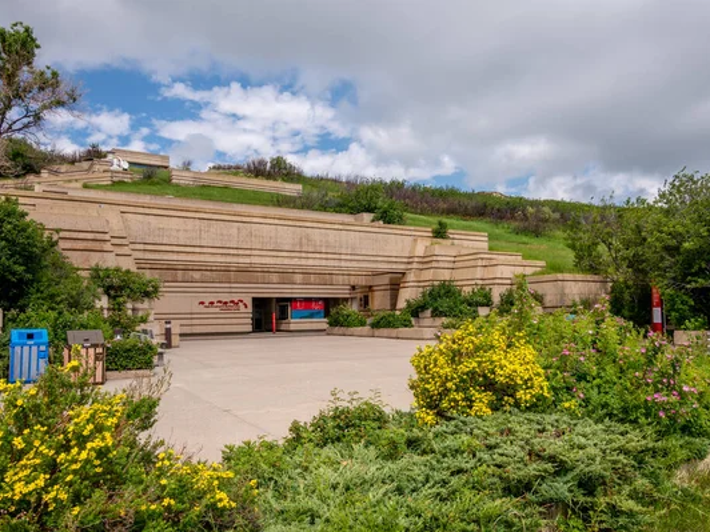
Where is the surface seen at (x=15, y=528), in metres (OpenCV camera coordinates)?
(-1.49, 1.16, 2.44)

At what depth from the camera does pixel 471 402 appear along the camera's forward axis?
17.2ft

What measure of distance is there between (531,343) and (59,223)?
14.6 m

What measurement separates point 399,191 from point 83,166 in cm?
2673

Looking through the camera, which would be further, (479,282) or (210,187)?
(210,187)

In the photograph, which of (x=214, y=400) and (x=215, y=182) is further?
(x=215, y=182)

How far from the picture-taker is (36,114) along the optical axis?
1215 inches

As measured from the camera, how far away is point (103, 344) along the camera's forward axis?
32.7ft

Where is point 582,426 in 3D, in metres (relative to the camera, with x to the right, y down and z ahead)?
(1.97, 1.38, 4.80)

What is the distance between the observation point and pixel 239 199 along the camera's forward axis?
3453cm

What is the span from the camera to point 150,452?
3.20 m

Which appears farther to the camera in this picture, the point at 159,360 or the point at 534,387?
the point at 159,360

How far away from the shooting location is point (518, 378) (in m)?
5.16

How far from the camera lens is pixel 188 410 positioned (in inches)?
290

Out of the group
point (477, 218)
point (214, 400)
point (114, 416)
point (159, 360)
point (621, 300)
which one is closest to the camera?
point (114, 416)

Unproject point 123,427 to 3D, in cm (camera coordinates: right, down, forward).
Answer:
(-132, 92, 318)

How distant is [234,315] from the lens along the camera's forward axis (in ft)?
86.1

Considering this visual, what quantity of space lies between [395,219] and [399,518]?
2747 cm

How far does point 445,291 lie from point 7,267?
49.5 feet

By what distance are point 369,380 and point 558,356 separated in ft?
15.2

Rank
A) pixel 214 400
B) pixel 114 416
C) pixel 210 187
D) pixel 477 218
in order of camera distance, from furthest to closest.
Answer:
1. pixel 477 218
2. pixel 210 187
3. pixel 214 400
4. pixel 114 416

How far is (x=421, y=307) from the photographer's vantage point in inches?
866

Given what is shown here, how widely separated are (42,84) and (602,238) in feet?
96.7
